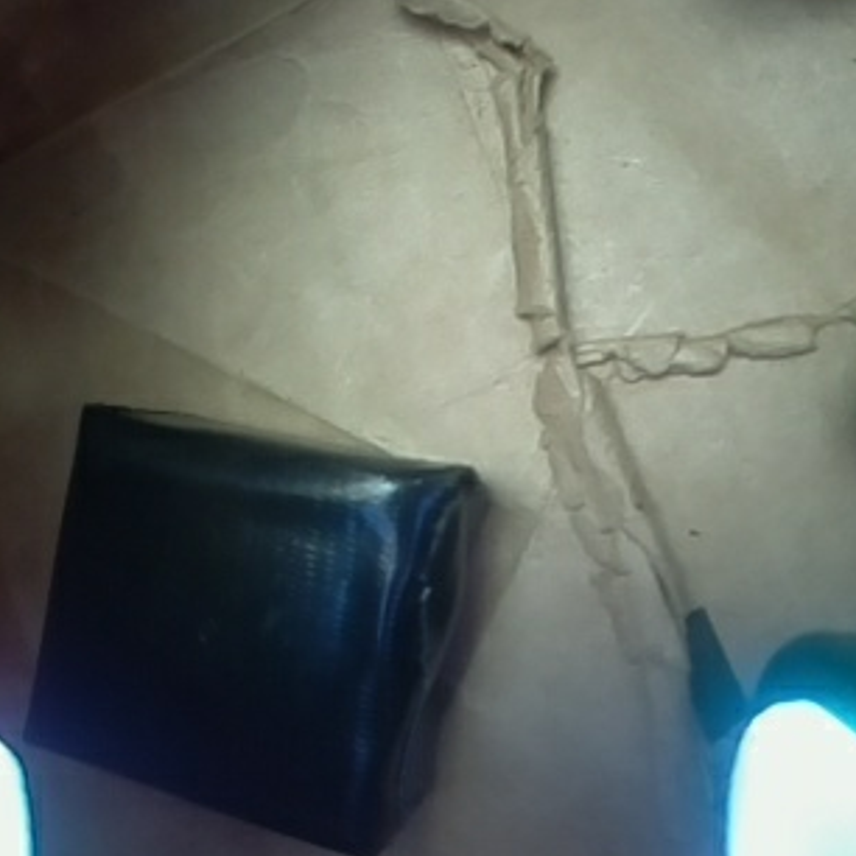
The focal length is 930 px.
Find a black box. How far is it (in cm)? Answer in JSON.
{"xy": [255, 616], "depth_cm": 9.8}
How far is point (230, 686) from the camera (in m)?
0.099
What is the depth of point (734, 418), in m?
0.105
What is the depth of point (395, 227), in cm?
11.9
